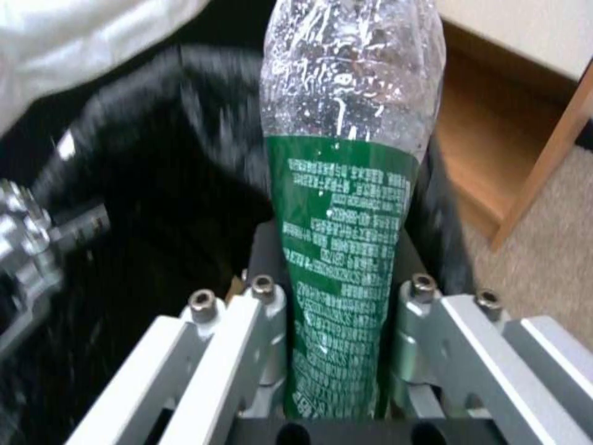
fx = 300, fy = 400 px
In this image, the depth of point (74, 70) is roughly 0.370 m.
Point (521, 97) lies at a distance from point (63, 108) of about 0.863 m.
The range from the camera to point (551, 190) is 0.633 m.
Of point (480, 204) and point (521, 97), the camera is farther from point (521, 97).
